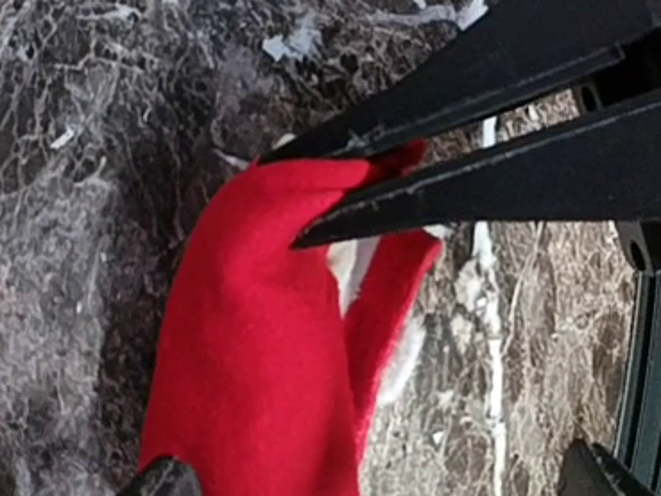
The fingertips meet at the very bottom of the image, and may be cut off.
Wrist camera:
gripper lateral delta to the red fabric at <264, 389>: Left: 2.0 cm.
forward gap from the jaw tips along the gripper's pointing direction to the red fabric at <264, 389>: 1.3 cm.
